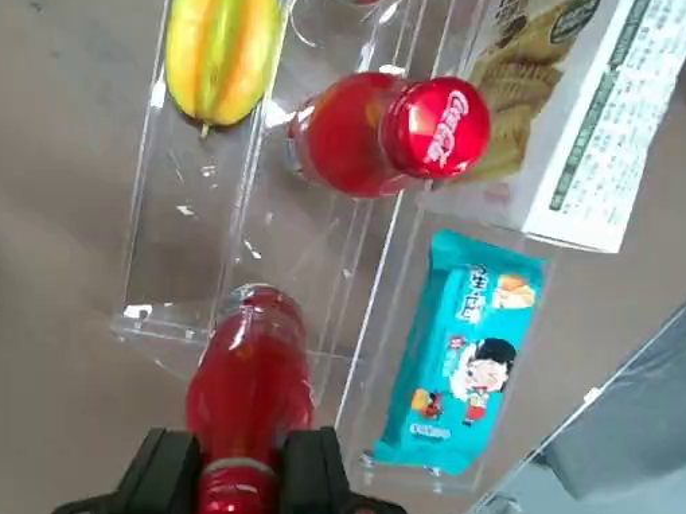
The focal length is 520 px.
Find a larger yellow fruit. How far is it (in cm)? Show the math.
Position in the image: (221, 37)
Endpoints: (166, 47), (277, 47)
Size in the image = 277 − 166 = 111 px
True size ≈ 7.1 cm
Distance = focal length × true size ÷ size in the image = 520 × 7.1 ÷ 111 = 33.3 cm
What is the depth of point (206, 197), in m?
0.398
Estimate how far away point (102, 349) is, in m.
0.419
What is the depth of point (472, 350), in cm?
24.2
